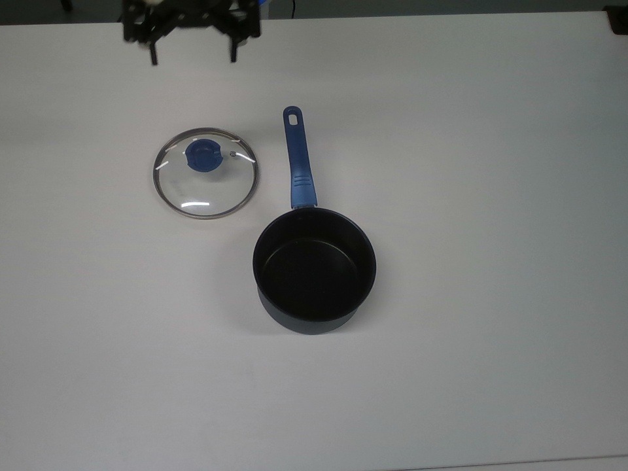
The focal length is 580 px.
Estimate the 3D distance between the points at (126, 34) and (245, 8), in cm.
13.2
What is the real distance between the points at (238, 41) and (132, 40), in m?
0.118
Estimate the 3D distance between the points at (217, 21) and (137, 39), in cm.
9.5
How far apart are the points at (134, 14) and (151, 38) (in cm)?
3.9
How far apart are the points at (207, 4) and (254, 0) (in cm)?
6.1
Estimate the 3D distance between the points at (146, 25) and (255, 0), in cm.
12.8
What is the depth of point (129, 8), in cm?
59.5
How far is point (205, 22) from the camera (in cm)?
62.2
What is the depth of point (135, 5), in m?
0.594
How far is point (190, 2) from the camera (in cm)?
57.0
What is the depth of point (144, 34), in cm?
64.2
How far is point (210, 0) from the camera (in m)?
0.576
